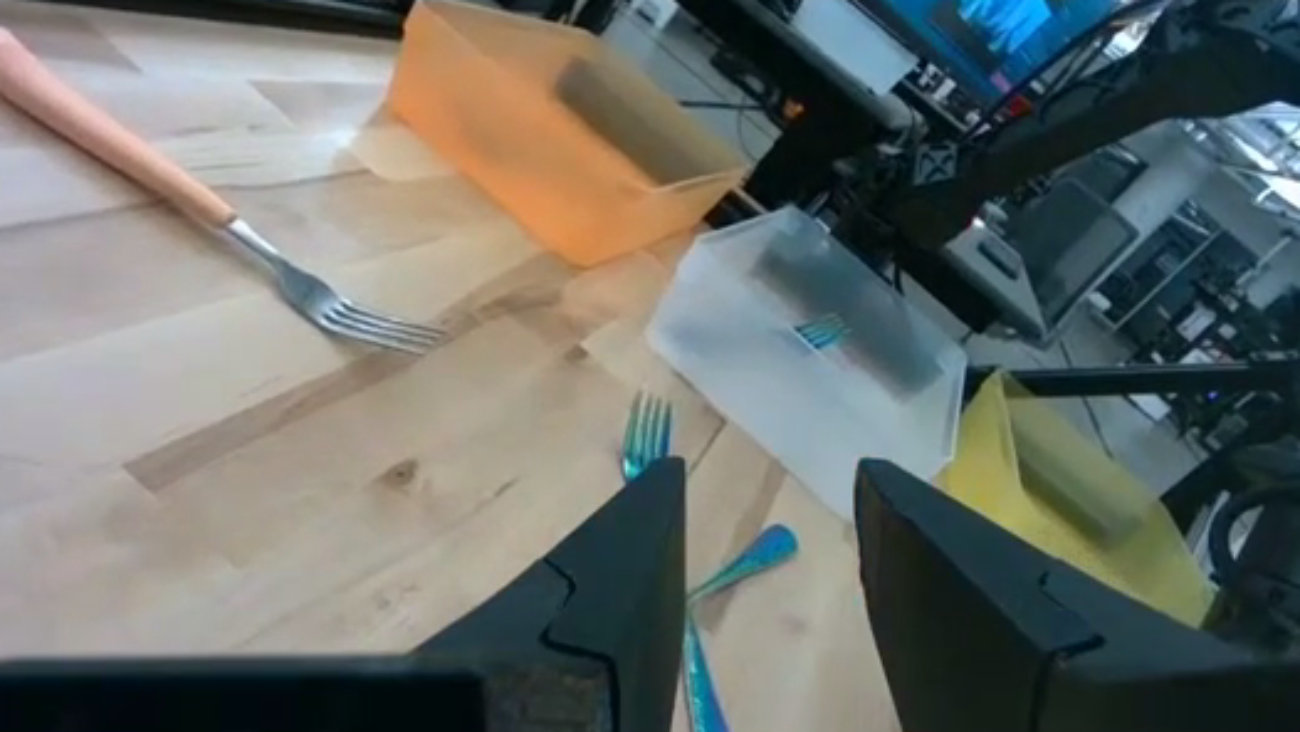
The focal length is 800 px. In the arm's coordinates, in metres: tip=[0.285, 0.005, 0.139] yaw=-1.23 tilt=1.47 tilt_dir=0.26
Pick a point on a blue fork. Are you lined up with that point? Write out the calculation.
Blue fork: pixel (648, 434)
Going straight down, the gripper lands: below the picture
Offset right in the picture ≈ 0.062 m
Offset up in the picture ≈ 0.242 m
Picture right, in the arm's axes = (cos(yaw), sin(yaw)) = (cos(-1.23), sin(-1.23)) = (0.334, -0.942)
Picture up, in the arm's axes = (-sin(yaw), cos(yaw)) = (0.942, 0.334)
Move = offset right × picture right + offset up × picture up = 0.062 × (0.334, -0.942) + 0.242 × (0.942, 0.334) = (0.249, 0.022) m
New position = tip + move = (0.285, 0.005) + (0.249, 0.022) = (0.534, 0.027) m
Length of the move = √(0.249² + 0.022²) = 0.250 m
Lined up (within 0.02 m)? 0.250 ≥ 0.02, so no
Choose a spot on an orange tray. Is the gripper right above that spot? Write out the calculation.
Orange tray: pixel (532, 107)
Going straight down, the gripper lands: below the picture
Offset right in the picture ≈ -0.074 m
Offset up in the picture ≈ 0.381 m
Picture right, in the arm's axes = (cos(yaw), sin(yaw)) = (cos(-1.23), sin(-1.23)) = (0.334, -0.942)
Picture up, in the arm's axes = (-sin(yaw), cos(yaw)) = (0.942, 0.334)
Move = offset right × picture right + offset up × picture up = -0.074 × (0.334, -0.942) + 0.381 × (0.942, 0.334) = (0.334, 0.197) m
New position = tip + move = (0.285, 0.005) + (0.334, 0.197) = (0.619, 0.202) m
Length of the move = √(0.334² + 0.197²) = 0.388 m
Lined up (within 0.02 m)? 0.388 ≥ 0.02, so no
